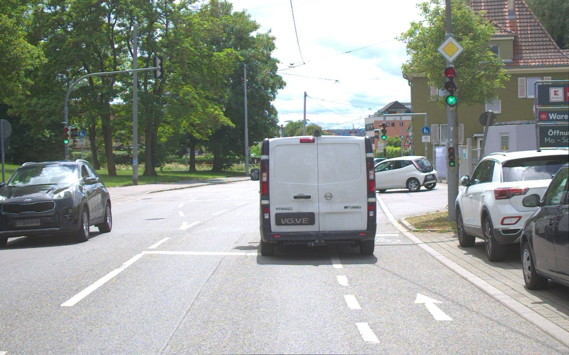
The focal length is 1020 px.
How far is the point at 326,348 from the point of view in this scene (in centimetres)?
838

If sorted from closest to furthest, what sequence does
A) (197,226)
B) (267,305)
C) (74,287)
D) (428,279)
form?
1. (267,305)
2. (74,287)
3. (428,279)
4. (197,226)

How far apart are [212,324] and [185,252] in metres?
7.45

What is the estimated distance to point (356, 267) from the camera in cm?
1475

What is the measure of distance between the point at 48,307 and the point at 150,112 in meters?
62.6

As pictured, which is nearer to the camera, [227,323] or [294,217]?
[227,323]

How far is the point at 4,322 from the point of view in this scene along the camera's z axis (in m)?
9.63

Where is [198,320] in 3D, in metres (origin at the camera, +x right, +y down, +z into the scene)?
(-0.81, 1.40, 9.71)

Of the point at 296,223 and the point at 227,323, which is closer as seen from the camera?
the point at 227,323

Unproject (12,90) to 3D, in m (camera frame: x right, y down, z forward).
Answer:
(-6.50, -2.01, 24.43)

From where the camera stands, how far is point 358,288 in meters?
12.3

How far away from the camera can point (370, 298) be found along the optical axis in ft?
37.2

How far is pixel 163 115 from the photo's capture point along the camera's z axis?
73.5m

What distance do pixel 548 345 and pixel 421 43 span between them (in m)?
15.5

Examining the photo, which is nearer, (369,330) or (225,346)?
(225,346)

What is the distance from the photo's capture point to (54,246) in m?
19.0

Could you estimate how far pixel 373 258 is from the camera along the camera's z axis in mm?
16229

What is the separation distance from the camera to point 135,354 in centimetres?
801

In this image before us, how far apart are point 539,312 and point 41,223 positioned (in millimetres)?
12096

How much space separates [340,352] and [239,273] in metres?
6.09

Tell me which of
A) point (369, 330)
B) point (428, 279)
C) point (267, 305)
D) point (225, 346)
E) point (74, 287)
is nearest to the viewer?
point (225, 346)

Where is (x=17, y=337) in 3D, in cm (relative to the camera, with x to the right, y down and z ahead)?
(-228, 140, 876)

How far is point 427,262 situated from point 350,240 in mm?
1214
